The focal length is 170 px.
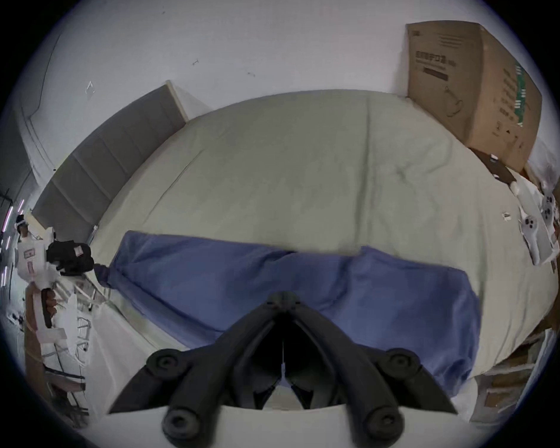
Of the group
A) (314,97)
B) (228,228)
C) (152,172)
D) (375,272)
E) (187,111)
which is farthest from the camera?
(187,111)

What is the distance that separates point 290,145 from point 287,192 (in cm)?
16.8

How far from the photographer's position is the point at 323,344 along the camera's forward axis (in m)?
0.055

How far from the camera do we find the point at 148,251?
273 mm

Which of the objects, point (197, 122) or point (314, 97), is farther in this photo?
point (197, 122)

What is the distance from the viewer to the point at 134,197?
1.494 ft

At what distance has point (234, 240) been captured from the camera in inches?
9.86

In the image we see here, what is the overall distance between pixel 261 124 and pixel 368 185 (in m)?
0.433

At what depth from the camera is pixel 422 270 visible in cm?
15.8

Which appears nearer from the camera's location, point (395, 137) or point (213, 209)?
point (213, 209)

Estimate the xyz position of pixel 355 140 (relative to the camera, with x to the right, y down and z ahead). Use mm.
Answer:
(181, -202, 349)

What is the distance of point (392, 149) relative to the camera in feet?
1.014

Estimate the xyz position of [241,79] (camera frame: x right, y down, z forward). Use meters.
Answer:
(-0.238, -0.890, 0.770)

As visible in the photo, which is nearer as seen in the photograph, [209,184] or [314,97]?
[209,184]

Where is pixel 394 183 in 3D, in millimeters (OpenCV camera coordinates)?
(205, -73, 250)

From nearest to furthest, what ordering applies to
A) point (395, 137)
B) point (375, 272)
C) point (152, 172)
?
point (375, 272), point (395, 137), point (152, 172)

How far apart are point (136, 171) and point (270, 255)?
920 millimetres

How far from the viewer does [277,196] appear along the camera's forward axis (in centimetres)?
28.5

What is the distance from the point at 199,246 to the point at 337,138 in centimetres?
38.3

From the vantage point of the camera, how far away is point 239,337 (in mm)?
59

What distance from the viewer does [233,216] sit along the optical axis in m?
0.280

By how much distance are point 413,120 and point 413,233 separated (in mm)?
525

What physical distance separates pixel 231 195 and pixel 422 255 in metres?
0.333
